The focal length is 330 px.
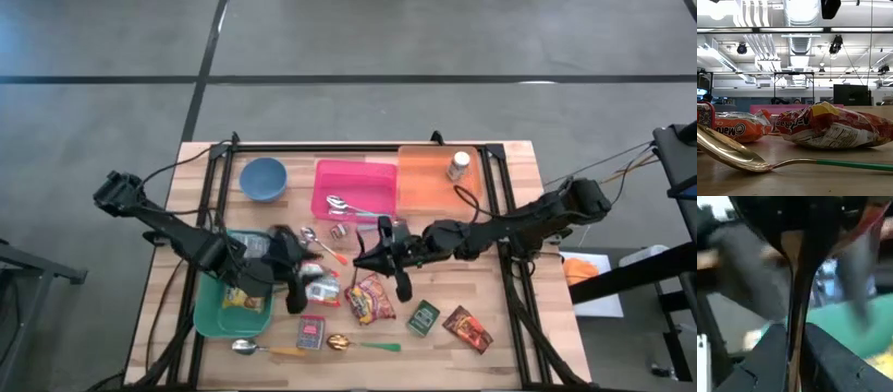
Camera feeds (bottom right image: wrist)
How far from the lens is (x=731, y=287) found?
210 mm

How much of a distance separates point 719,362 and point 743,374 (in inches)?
22.95

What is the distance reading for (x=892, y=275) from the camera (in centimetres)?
52.6

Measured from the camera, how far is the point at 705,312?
60.1 cm

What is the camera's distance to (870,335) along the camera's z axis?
52.6 centimetres

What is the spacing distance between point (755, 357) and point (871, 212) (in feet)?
0.160

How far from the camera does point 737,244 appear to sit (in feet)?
0.657

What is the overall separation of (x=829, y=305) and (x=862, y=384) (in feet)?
1.541

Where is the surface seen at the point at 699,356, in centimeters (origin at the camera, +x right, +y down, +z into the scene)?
(-17.4, 11.2, 59.3)

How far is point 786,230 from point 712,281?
0.455 ft

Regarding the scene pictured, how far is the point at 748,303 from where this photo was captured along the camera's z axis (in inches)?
7.55

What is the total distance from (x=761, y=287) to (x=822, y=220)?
0.111m

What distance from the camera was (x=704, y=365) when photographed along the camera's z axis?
1.927 ft

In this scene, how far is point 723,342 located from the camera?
0.631 meters

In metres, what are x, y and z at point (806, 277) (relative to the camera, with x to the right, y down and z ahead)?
(0.003, -0.005, 0.093)

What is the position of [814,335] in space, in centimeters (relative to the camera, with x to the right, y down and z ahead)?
(0.5, 1.2, 9.8)

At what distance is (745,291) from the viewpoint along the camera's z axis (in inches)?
7.65

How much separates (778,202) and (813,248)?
0.015m
